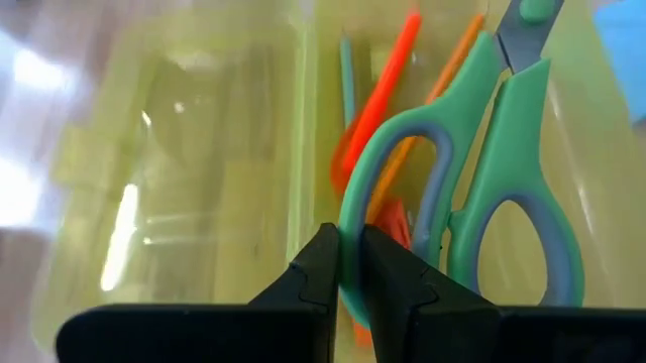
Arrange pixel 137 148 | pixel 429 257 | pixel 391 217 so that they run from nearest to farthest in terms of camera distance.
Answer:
1. pixel 429 257
2. pixel 391 217
3. pixel 137 148

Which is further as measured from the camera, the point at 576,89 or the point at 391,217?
the point at 576,89

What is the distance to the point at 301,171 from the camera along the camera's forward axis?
194mm

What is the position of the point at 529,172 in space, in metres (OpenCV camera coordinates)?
(0.068, -0.004, 0.109)

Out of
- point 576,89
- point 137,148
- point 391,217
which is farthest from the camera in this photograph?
point 137,148

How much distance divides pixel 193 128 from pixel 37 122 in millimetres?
121

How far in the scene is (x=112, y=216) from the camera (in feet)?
0.649

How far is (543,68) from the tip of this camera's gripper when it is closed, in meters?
0.088

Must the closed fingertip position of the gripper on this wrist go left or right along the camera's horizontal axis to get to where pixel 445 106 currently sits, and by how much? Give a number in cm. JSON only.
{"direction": "right", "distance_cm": 3.0}

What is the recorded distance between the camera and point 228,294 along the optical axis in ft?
0.568

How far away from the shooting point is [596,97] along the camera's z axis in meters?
0.185

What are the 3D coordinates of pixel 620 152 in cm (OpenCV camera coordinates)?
(15.9, -1.7, 17.5)

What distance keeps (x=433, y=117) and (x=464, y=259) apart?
47 mm

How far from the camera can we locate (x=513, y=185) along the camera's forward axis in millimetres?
108

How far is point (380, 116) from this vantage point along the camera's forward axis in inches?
7.03

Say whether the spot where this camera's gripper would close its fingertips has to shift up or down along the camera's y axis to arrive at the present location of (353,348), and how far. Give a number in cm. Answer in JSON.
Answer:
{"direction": "down", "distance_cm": 6.0}

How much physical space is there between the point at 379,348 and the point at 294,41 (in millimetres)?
209

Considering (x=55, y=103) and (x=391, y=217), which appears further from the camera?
(x=55, y=103)

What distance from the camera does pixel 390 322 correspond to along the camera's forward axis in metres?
0.072

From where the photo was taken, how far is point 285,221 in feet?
0.604

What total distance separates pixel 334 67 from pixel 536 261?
0.163 m

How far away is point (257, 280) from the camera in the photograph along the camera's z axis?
0.174 meters

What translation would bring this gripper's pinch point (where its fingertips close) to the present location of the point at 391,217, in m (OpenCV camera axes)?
(0.023, -0.002, 0.056)

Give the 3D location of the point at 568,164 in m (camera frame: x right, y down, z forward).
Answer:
(0.132, -0.011, 0.175)

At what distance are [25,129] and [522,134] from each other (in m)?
0.306

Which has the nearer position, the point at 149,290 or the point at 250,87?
the point at 149,290
